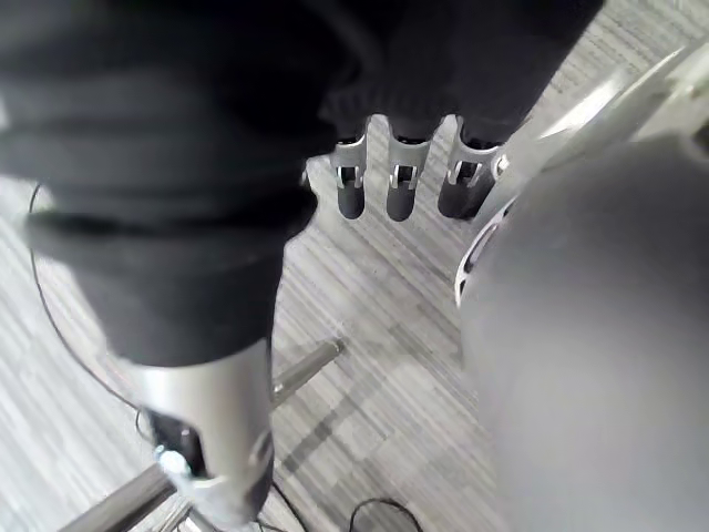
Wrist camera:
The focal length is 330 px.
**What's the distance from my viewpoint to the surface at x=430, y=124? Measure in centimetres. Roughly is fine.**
Its depth is about 9 centimetres.

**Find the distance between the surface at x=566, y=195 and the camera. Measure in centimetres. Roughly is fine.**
11 centimetres, roughly.

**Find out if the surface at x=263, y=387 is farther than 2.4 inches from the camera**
yes

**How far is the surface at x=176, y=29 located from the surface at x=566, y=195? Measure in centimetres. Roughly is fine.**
About 12 centimetres apart.

